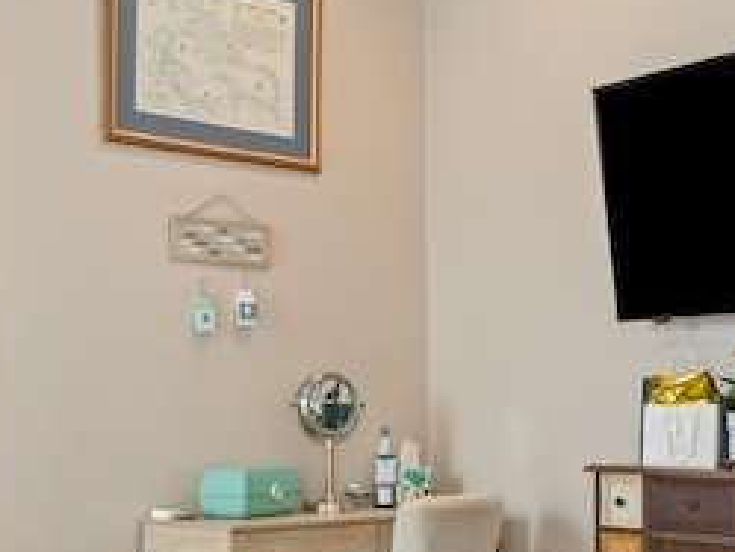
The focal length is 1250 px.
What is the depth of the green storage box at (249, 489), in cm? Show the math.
Edge pixels: (196, 493), (301, 492)
True size: about 33.1 cm
Size in the image = sqrt((301 - 196)^2 + (493 - 492)^2) = 105 px
Distance = focal length * true size / size in the image = 1250 * 33.1 / 105 = 394.0 cm
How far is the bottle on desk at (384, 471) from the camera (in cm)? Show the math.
Edge pixels: (384, 425), (384, 508)
True size: about 28.7 cm
Size in the image = 508 - 425 = 83 px
Distance = focal length * true size / size in the image = 1250 * 28.7 / 83 = 432.2 cm
